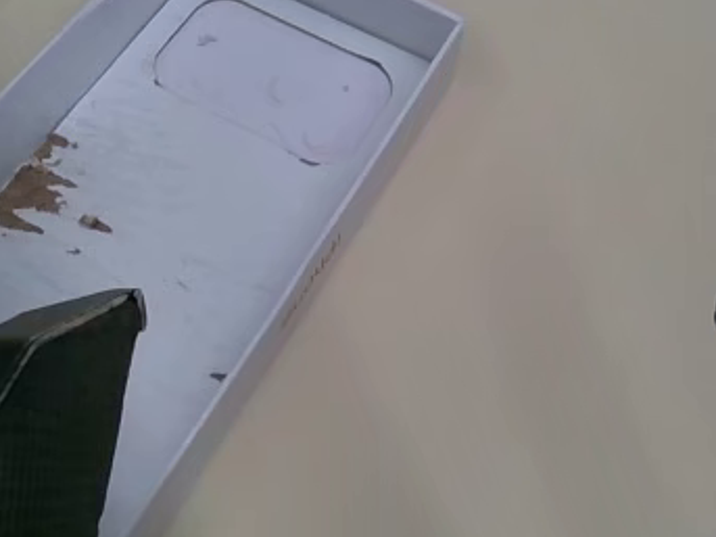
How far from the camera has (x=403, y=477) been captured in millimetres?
213

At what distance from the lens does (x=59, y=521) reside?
76 millimetres

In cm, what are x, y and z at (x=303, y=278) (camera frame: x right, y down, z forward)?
(-1.5, 0.3, 22.8)

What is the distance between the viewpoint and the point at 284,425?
221 mm

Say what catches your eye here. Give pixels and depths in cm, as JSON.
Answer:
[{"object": "lid", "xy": [136, 216], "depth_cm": 24.9}]

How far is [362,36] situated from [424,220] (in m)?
0.074

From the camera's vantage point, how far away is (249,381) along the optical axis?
0.720ft

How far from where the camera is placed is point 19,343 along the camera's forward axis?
0.240 ft

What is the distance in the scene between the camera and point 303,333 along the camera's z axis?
234mm

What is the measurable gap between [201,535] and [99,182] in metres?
0.112

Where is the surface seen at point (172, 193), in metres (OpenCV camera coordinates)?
(-0.056, -0.023, 0.253)

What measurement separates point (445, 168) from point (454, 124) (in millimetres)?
18

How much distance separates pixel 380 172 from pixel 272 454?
0.289ft

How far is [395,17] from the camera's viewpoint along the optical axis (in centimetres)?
27.5

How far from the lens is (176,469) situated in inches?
7.86
